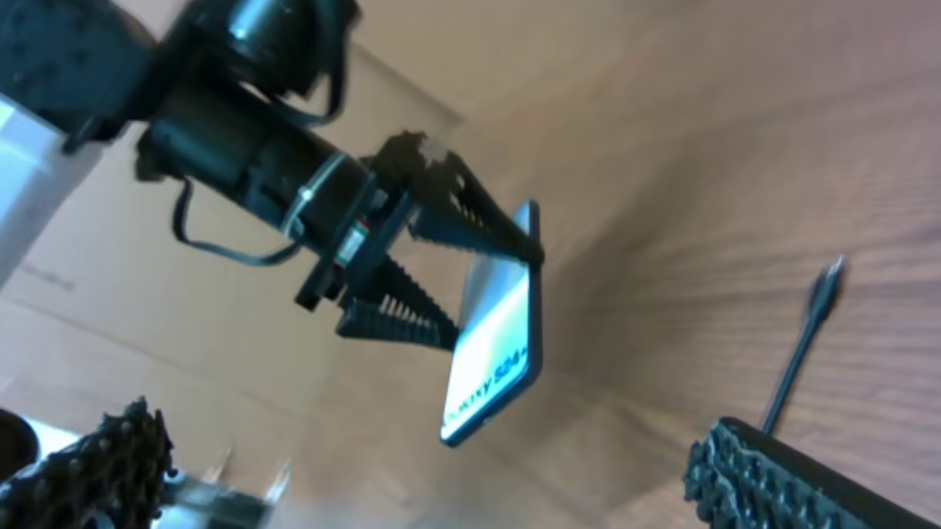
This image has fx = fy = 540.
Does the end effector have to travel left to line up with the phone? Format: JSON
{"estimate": false}
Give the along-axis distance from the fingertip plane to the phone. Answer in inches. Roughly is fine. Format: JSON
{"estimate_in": 5}
